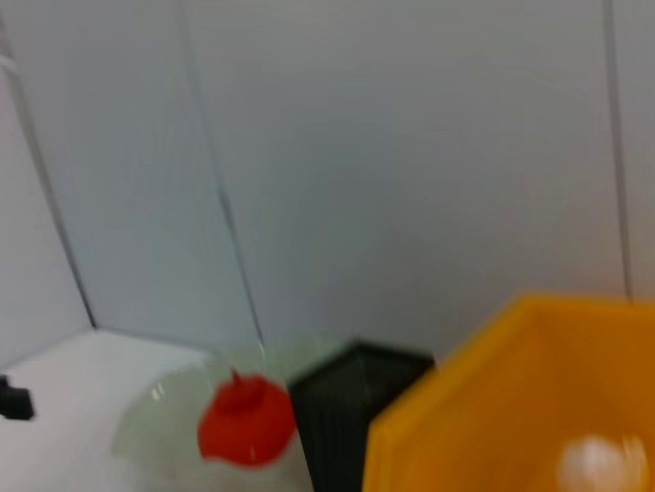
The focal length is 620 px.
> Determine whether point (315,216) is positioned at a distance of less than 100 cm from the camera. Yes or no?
yes
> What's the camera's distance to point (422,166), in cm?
Along the camera's viewing axis, point (422,166) is 49.6 cm out.
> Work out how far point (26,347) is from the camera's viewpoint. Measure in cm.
The camera sees point (26,347) at a depth of 92.3 cm.
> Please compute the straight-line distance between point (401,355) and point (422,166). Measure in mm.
The distance from point (401,355) to point (422,166) is 155 mm.
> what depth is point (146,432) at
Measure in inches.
The depth of point (146,432) is 21.2 in.
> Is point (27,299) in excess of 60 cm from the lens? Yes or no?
yes
